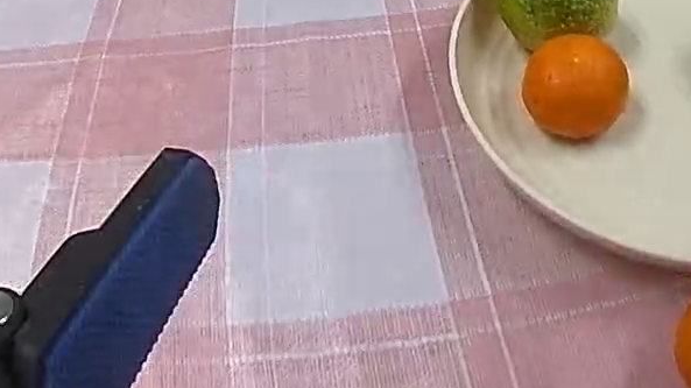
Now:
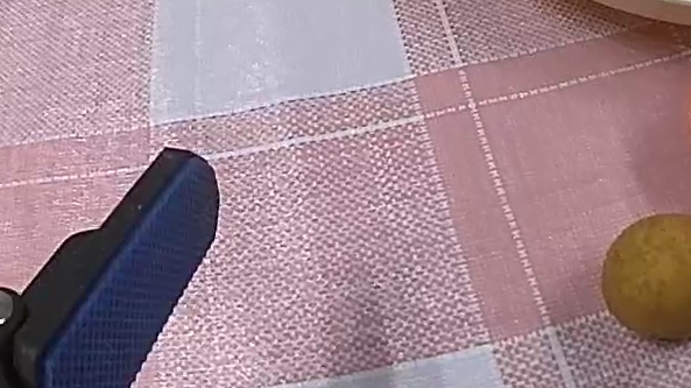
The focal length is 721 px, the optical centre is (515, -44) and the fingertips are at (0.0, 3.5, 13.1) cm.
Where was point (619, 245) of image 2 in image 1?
out of view
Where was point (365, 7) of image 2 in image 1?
[408, 233]
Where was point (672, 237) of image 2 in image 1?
out of view
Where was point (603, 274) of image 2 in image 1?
out of view
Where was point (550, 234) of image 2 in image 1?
out of view
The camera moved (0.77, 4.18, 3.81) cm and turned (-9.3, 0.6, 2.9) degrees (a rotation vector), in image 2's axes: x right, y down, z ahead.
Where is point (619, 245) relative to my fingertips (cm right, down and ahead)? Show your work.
Match in image 1: out of view, so can't triangulate
Depth ≈ 12.5 cm
Right of the camera ≈ 1.9 cm
Down from the camera ≈ 5.4 cm
Offset = (right, down, depth) - fingertips = (1.9, 5.4, 12.5) - (0.0, 3.5, 13.1) = (1.9, 1.9, -0.6) cm
Between the fingers? maybe
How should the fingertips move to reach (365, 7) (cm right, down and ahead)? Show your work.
Match in image 1: (408, 233)
Lens distortion: too large to triangulate
Depth ≈ 19.1 cm
Right of the camera = (x - centre x) × depth / focal length = (365 - 515) × 19.1 / 721 = -4.0 cm
Down from the camera = (y - centre y) × depth / focal length = (7 - (-44)) × 19.1 / 721 = 1.4 cm
Offset = (right, down, depth) - fingertips = (-4.0, 1.4, 19.1) - (0.0, 3.5, 13.1) = (-4.0, -2.1, 6.0) cm
Between the fingers? no
